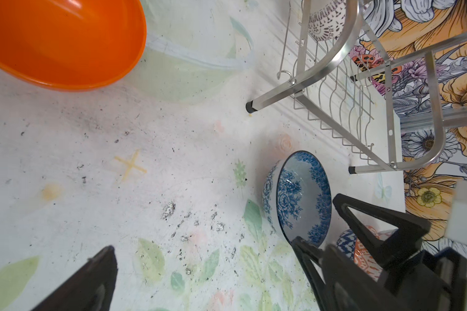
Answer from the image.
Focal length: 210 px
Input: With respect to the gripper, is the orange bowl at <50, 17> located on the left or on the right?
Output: Left
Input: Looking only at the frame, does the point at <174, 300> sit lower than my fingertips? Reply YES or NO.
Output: YES
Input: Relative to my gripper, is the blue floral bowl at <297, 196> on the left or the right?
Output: Right
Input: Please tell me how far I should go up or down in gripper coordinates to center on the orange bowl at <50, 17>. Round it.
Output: 9 centimeters up
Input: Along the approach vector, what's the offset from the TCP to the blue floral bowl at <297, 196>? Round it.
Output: About 19 centimeters
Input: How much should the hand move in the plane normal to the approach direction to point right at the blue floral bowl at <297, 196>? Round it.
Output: 12 centimeters right, then 13 centimeters down
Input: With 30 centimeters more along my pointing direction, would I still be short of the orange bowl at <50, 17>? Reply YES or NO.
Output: NO
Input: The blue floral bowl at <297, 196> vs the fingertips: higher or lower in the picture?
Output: Higher
